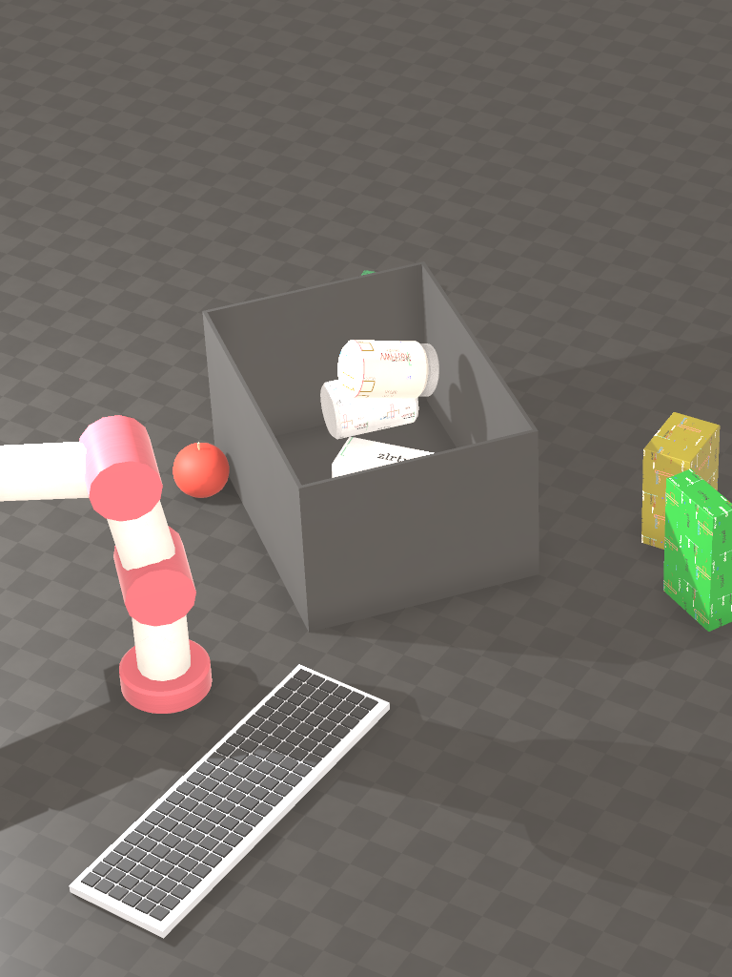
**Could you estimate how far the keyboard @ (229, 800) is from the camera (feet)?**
10.8

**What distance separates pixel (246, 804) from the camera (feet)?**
10.7

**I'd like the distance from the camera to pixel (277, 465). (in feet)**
11.4

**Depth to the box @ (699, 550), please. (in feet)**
11.3

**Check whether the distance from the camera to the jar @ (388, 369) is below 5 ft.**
no

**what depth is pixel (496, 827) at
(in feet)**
10.7

